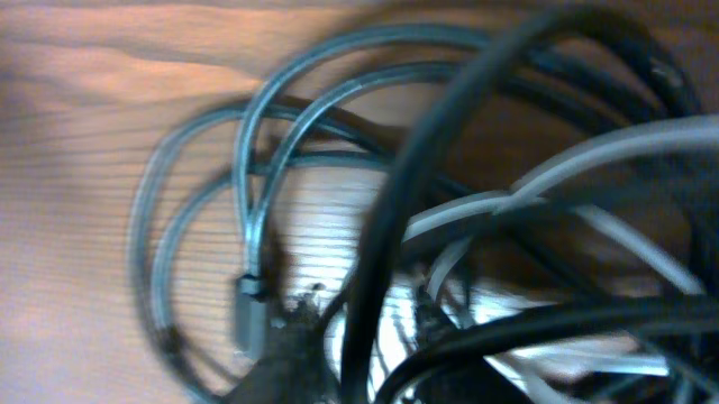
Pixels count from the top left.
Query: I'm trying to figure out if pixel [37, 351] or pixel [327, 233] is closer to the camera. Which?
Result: pixel [327, 233]
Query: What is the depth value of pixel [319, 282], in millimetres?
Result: roughly 121 millimetres
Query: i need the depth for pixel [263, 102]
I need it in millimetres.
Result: roughly 115 millimetres
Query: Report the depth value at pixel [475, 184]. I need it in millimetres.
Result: roughly 99 millimetres
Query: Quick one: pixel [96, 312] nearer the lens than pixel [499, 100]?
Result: no
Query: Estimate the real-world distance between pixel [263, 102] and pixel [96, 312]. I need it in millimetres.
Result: roughly 129 millimetres
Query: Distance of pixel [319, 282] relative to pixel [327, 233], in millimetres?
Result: roughly 17 millimetres
